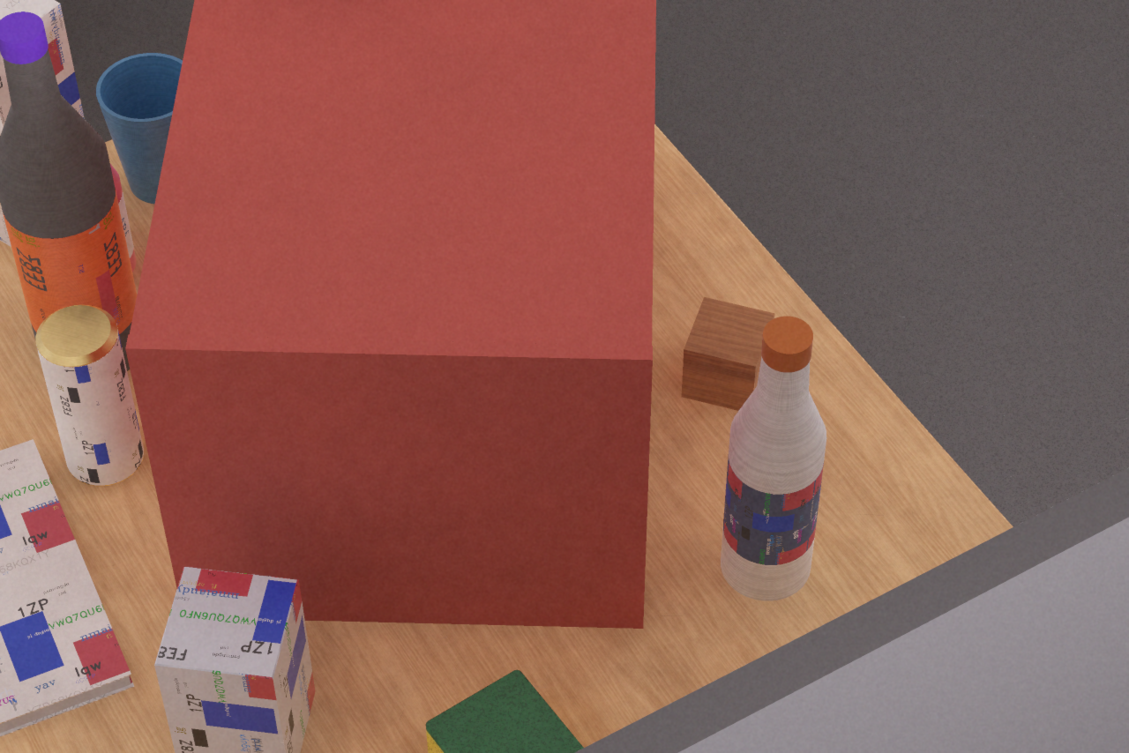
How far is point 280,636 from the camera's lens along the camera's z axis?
57.23 inches

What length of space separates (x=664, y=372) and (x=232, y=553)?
0.358 metres

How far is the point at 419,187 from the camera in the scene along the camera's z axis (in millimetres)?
1491

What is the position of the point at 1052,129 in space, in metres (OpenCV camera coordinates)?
(0.612, -0.310, 3.091)

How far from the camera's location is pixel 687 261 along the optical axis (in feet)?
5.960

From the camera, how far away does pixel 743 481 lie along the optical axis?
153.7 centimetres

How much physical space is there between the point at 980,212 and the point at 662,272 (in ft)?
4.168

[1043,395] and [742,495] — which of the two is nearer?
[742,495]

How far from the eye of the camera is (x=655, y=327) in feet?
5.822

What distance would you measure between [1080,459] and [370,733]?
139.0 cm

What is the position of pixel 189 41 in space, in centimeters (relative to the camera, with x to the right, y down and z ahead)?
(-24.0, -21.5, 157.7)

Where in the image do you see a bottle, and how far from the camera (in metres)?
[58,190], 1.599 metres

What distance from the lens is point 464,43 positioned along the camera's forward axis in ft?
5.165

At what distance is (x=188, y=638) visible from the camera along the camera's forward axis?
145.3 cm

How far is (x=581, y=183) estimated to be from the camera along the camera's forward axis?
4.897 ft

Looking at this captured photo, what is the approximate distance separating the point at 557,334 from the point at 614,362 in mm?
38

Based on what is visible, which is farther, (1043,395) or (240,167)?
(1043,395)

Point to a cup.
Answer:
(140,115)

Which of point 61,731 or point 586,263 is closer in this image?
point 586,263
